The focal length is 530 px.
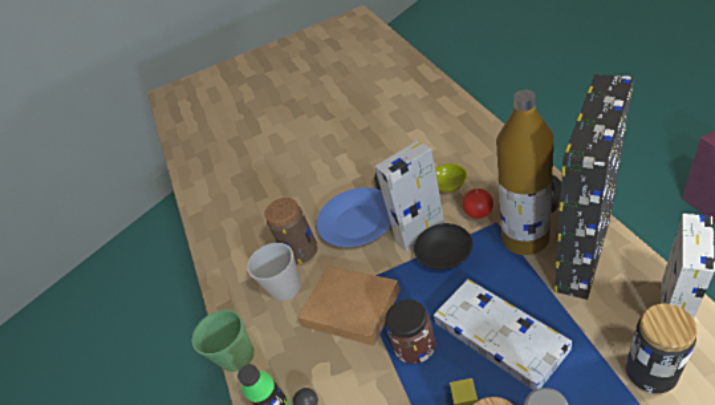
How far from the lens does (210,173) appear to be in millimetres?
1357

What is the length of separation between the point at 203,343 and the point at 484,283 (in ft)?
1.64

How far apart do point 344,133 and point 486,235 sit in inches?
19.90

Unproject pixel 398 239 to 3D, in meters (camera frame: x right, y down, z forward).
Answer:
(0.082, 0.073, 1.021)

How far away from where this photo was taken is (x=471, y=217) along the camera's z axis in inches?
39.97

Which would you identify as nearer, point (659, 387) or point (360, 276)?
point (659, 387)

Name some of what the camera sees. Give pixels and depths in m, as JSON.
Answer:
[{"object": "bottle", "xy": [525, 177], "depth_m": 0.810}, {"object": "jar", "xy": [410, 331], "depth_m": 0.775}]

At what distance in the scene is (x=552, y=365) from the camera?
0.75m

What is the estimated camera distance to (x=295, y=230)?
3.273 feet

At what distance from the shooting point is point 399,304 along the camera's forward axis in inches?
32.07

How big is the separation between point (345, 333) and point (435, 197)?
30.0 cm

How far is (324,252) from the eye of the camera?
1.07 m

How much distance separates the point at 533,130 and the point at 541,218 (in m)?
0.18

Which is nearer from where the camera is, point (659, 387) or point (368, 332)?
point (659, 387)

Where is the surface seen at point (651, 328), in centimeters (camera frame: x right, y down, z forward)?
(38.2, 16.3, 64.3)

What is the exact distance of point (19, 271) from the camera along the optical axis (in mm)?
2537

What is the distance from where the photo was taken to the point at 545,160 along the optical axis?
794 millimetres
